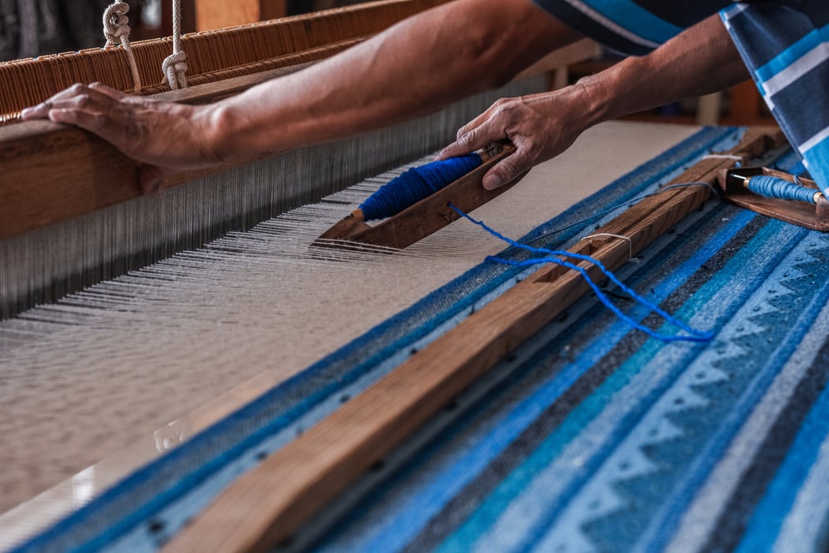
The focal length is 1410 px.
If I'm looking through this camera, how far away is the spool of blue thread at x=416, y=186? Roughly is fine. Answer in a sentence.
The z-distance from the camera to the spool of blue thread at x=416, y=186 is 130 cm.
Given the spot at x=797, y=448 and the spot at x=149, y=110, return the one farther from the camera. Answer in a sentence.
Of the spot at x=797, y=448 and the spot at x=149, y=110, the more remote from the camera is the spot at x=149, y=110.
Quick one: depth of the spot at x=809, y=140? Roughly is fine. Answer in a sentence.
Along the camera's viewing axis, the spot at x=809, y=140 is 112 cm out.
Report the depth value at the spot at x=271, y=183. Roughly is fine. Answer in a sentence.
The spot at x=271, y=183 has a depth from the camera of 138 cm.
Next, the distance between the spool of blue thread at x=416, y=186 and the spot at x=271, y=183. Roughly is fine. Answer in a sentence.
The real-world distance between the spool of blue thread at x=416, y=186 and the spot at x=271, y=183 is approximately 16 cm.
In three-dimensional space, how far apart are the spot at x=809, y=140 and the spot at x=797, y=448? Roughly is fine. Answer in a sentence.
A string stretched from the spot at x=809, y=140 to the spot at x=797, y=448 would measure 30 cm.
